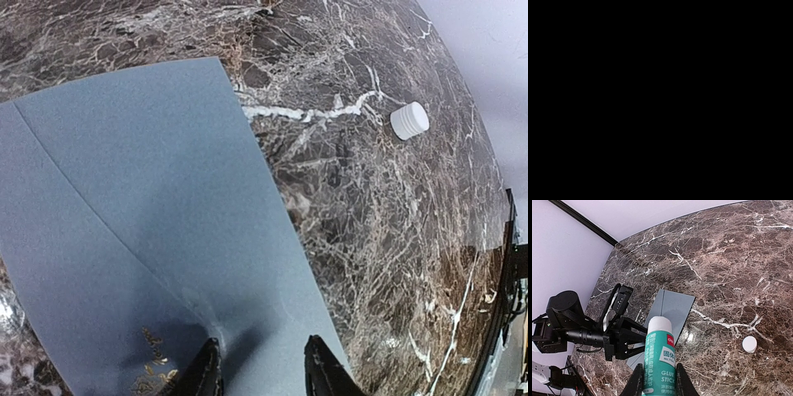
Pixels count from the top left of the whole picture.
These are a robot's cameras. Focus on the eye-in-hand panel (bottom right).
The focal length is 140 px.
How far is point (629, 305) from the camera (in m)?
0.43
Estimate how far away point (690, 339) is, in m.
0.26
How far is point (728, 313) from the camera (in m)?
0.23
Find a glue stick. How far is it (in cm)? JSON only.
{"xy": [659, 357], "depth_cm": 8.7}
